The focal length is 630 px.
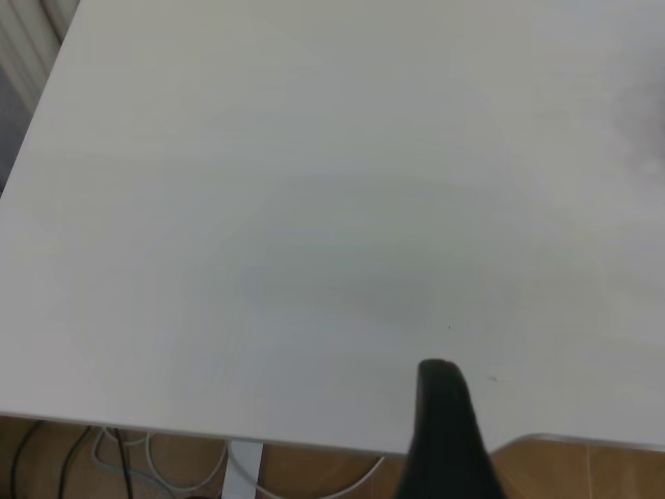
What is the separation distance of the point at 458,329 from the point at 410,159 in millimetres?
161

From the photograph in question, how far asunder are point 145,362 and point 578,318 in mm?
333

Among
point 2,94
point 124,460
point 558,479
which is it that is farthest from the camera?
point 124,460

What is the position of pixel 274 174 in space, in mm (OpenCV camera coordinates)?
(-57, -73, 558)

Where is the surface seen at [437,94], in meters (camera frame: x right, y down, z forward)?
(0.091, -0.152, 0.594)

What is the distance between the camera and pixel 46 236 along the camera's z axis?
1.749ft

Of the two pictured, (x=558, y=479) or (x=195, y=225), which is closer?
(x=195, y=225)

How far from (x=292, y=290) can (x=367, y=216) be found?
91 mm

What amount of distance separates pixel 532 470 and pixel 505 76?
2.543 ft

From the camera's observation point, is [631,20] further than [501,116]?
Yes

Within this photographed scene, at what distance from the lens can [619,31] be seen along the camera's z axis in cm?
62.4

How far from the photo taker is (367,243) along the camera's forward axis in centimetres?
52.7

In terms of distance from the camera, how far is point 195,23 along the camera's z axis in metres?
0.635

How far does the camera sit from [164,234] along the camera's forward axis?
1.746ft

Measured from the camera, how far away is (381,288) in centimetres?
50.9

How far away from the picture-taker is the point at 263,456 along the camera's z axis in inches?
44.86

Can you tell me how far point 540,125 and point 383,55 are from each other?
162 millimetres

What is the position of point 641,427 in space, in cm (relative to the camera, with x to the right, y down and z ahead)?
(21.6, 12.2, 46.0)

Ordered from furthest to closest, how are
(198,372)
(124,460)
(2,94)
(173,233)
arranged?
(124,460) > (2,94) > (173,233) > (198,372)

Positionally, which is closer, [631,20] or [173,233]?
[173,233]

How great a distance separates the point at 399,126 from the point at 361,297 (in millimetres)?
172

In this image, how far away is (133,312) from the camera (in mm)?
502

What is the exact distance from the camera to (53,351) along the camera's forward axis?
48.9 cm
